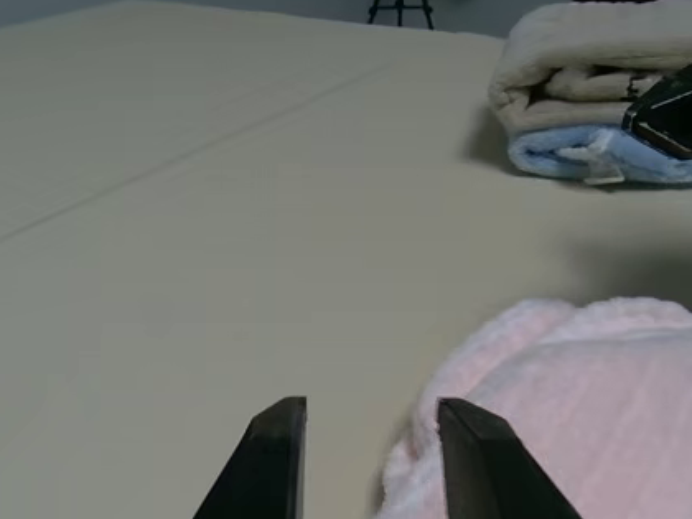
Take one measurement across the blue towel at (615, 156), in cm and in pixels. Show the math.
Physical size ≈ 3.4 cm
Edge pixels: (615, 184), (616, 128)
Size in pixels = √((616 - 615)² + (184 - 128)²) = 56 px
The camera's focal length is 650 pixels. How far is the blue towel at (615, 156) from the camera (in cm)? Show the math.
Distance from the camera = focal length · physical size / size in pixels = 650 · 3.4 / 56 = 39.5 cm
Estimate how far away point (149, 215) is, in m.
0.402
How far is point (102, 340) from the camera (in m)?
0.301
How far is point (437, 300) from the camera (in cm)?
31.6
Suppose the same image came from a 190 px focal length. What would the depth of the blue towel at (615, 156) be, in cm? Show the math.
Distance from the camera = focal length · physical size / size in pixels = 190 · 3.4 / 56 = 11.5 cm
